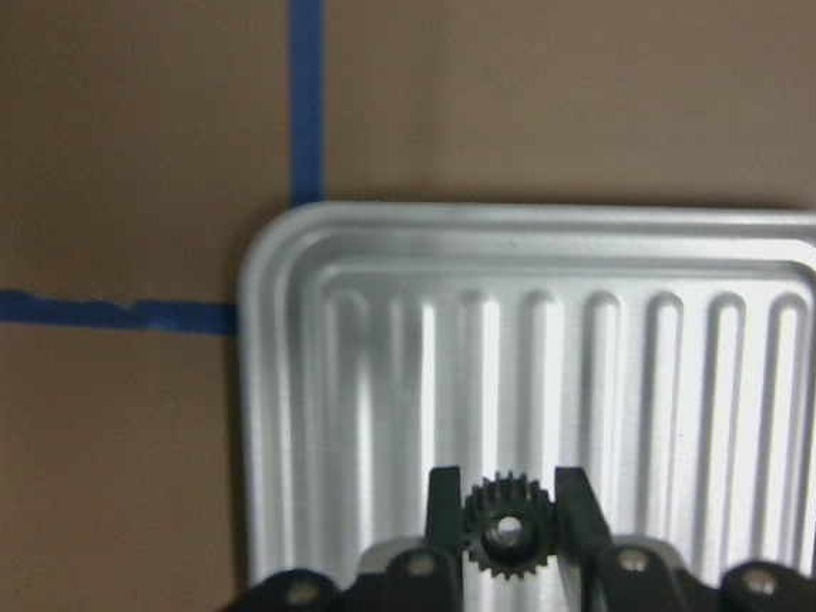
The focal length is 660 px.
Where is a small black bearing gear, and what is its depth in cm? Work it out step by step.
Location: (507, 515)
Edges: (504, 479), (514, 574)
Size in pixels = √((514 − 504)² + (574 − 479)²) = 96 px
True size ≈ 1.9 cm
Depth = focal length × true size / size in pixels = 660 × 1.9 / 96 = 13.1 cm
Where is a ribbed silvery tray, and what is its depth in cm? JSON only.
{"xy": [698, 356], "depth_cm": 21.0}
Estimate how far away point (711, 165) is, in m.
0.205
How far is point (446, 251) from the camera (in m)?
0.201
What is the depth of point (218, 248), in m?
0.200
